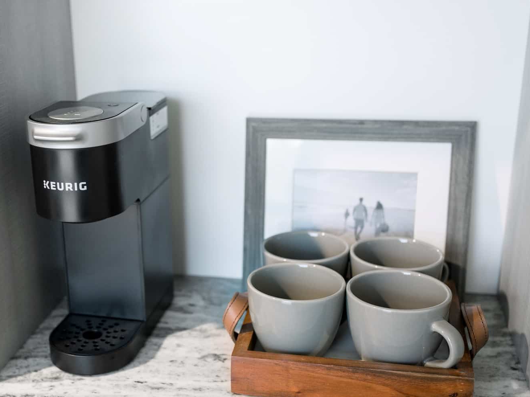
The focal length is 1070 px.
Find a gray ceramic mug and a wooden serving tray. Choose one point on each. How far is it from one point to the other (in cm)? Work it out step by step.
Gray ceramic mug: at (401, 318), depth ~ 113.5 cm
Wooden serving tray: at (355, 375), depth ~ 115.9 cm
Difference in the image plane ~ 7.8 cm
Depth difference = 115.9 - 113.5 = 2.4 cm
Distance = sqrt(difference in the image plane**2 + depth difference**2) = sqrt(7.8**2 + 2.4**2) = 8.2 cm
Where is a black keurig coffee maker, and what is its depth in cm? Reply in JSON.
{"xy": [107, 221], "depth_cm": 127.5}
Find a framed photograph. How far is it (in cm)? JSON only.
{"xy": [360, 183], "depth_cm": 137.6}
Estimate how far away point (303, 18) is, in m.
1.340
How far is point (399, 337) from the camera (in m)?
1.147
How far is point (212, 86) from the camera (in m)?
1.393
